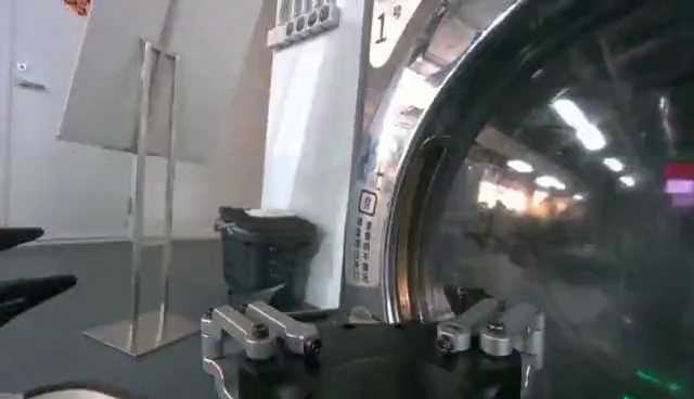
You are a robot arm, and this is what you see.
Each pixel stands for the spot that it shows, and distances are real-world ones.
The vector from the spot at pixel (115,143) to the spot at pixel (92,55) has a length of 28 cm.
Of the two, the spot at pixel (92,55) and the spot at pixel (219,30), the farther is the spot at pixel (219,30).
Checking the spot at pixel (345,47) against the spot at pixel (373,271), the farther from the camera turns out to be the spot at pixel (345,47).
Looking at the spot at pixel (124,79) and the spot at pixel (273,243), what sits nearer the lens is the spot at pixel (124,79).
